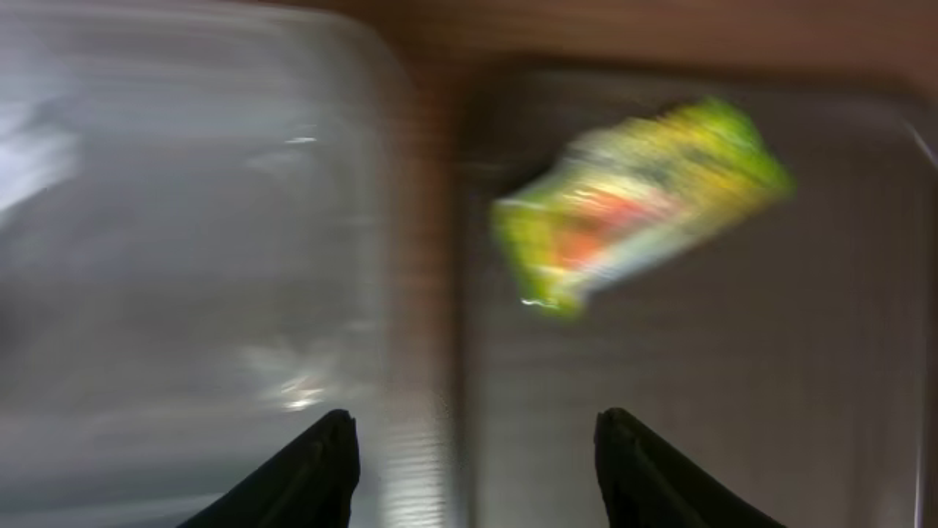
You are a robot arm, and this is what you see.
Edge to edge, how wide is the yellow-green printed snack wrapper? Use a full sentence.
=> The true width of the yellow-green printed snack wrapper is 7.4cm.
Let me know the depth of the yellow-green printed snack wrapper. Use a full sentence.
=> The yellow-green printed snack wrapper has a depth from the camera of 23.3cm.
